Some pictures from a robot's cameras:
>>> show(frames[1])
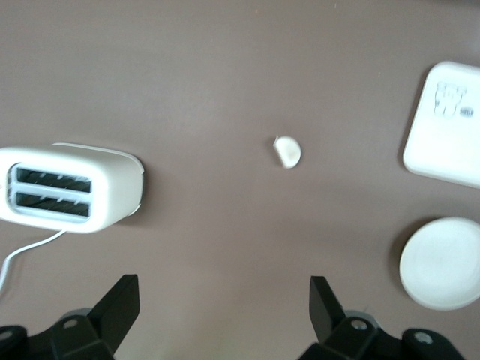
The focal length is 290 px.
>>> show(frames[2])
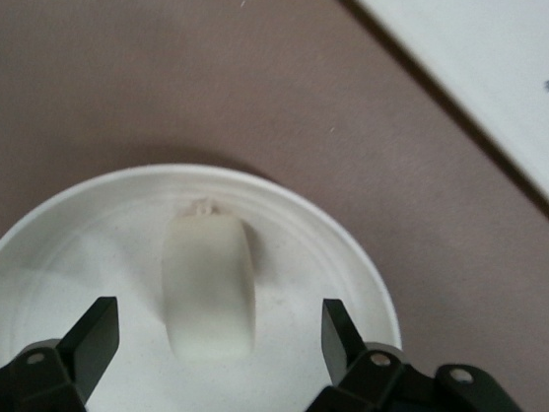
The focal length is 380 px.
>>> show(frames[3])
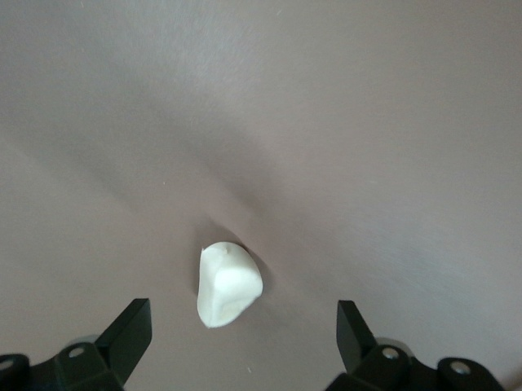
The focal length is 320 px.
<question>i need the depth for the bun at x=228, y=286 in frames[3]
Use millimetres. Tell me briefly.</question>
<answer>Measured from the camera, the bun at x=228, y=286 in frames[3] is 233 millimetres away.</answer>
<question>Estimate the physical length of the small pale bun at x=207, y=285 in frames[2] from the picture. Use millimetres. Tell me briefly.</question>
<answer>Along its longest axis, the small pale bun at x=207, y=285 in frames[2] measures 73 millimetres.</answer>
